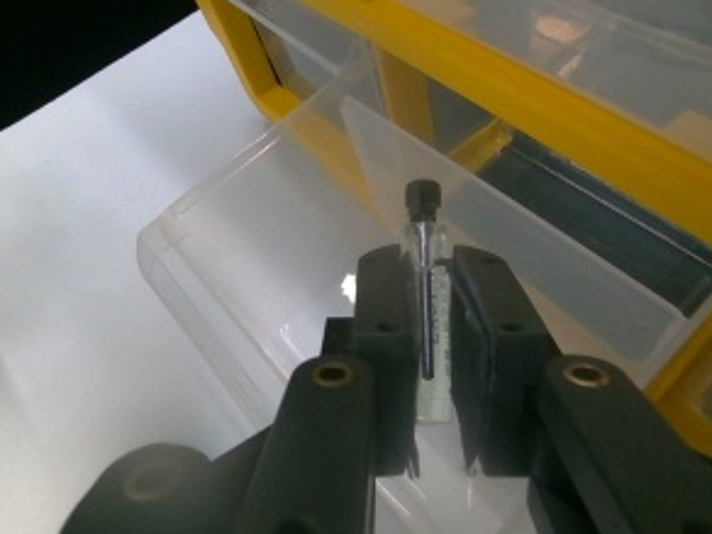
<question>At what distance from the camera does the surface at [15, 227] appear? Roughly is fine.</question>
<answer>It's roughly 32 cm from the lens.</answer>
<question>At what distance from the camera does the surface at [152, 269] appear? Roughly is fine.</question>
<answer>It's roughly 14 cm from the lens.</answer>
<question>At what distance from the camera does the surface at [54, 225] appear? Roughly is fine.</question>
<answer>It's roughly 31 cm from the lens.</answer>
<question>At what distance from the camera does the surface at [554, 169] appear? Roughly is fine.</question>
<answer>It's roughly 24 cm from the lens.</answer>
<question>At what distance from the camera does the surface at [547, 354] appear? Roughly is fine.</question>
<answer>It's roughly 8 cm from the lens.</answer>
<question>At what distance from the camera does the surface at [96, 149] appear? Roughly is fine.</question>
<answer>It's roughly 34 cm from the lens.</answer>
